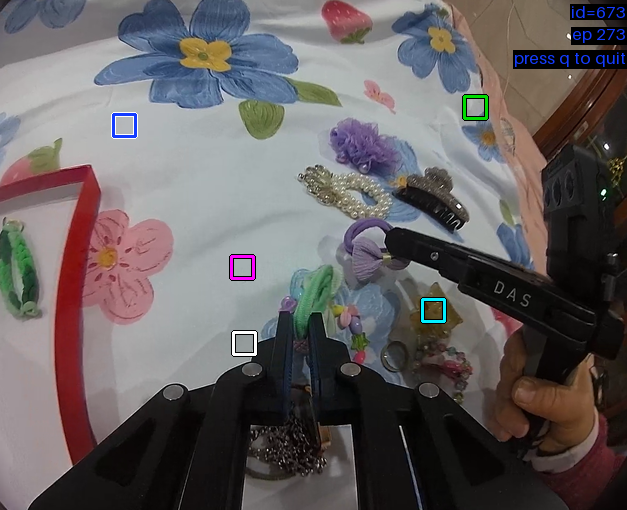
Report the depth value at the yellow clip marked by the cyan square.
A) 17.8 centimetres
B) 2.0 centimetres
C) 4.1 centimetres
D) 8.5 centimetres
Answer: A
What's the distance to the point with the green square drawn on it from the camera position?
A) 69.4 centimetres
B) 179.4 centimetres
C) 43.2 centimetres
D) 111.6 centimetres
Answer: C
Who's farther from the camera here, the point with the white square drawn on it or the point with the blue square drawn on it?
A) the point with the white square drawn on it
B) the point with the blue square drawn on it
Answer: B
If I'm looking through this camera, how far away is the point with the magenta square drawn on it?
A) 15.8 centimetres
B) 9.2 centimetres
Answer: A
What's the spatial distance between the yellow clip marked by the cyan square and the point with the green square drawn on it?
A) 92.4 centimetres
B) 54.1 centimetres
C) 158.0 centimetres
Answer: B
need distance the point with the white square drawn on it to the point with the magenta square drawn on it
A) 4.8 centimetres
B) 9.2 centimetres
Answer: A
